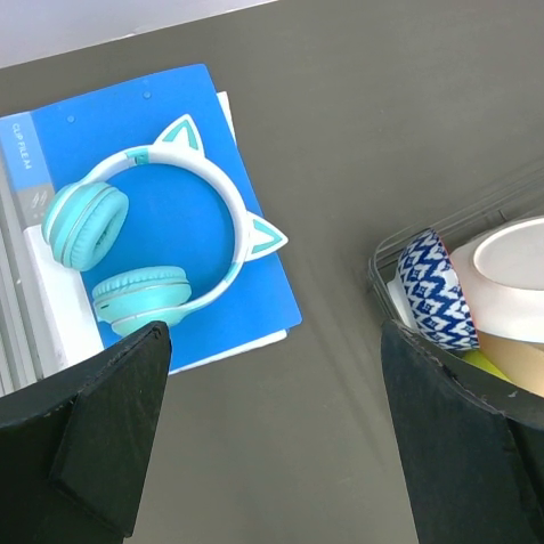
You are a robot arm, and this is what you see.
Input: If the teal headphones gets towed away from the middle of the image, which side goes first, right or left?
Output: left
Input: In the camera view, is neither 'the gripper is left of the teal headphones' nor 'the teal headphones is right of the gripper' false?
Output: no
